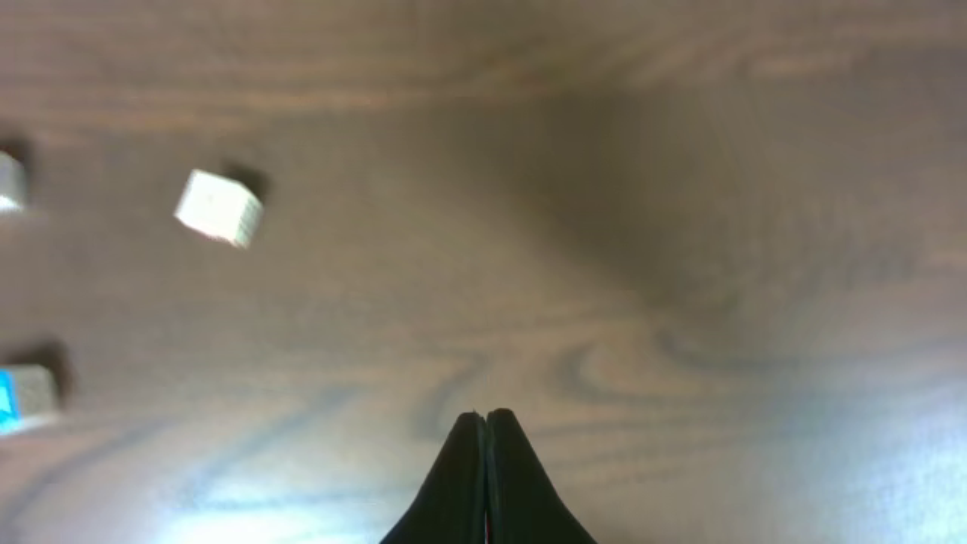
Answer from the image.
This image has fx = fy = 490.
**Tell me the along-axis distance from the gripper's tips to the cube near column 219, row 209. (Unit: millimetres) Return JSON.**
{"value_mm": 198}

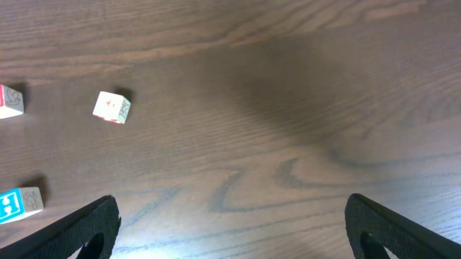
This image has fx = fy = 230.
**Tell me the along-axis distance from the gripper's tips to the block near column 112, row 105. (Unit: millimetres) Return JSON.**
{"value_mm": 198}

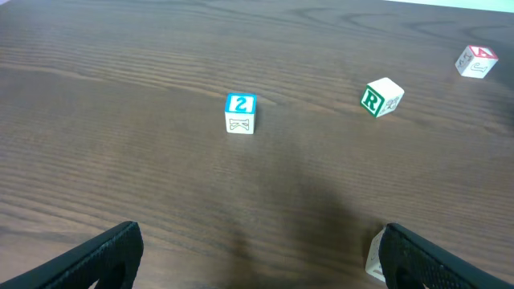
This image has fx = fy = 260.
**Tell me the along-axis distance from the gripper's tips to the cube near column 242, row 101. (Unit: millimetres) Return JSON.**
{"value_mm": 186}

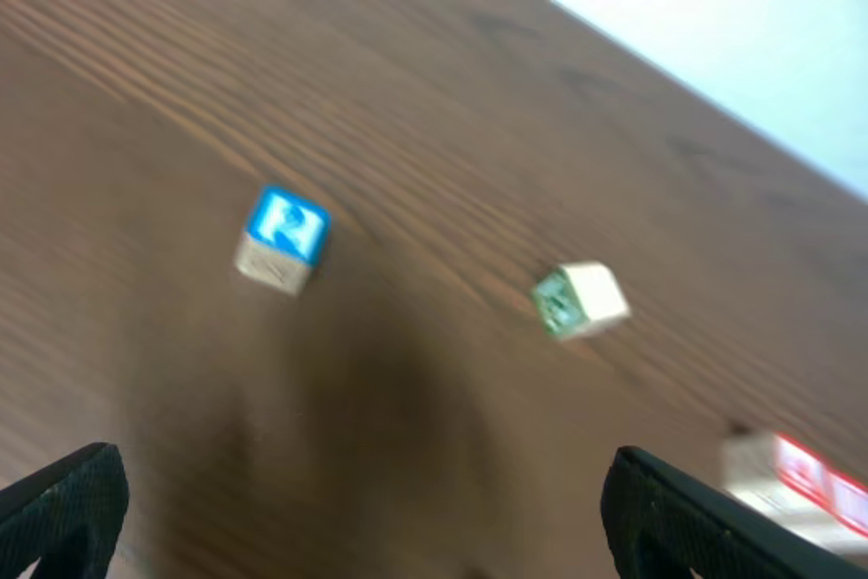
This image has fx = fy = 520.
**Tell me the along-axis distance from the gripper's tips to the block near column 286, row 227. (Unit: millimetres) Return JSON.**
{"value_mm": 140}

